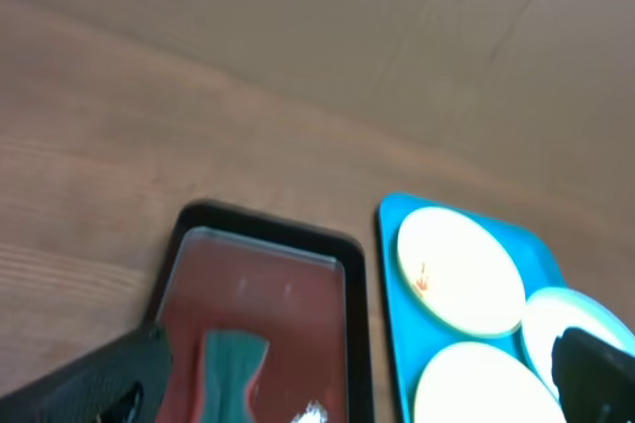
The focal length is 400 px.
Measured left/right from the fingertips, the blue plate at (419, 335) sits six centimetres to the right.
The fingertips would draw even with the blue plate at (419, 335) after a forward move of twenty-five centimetres.
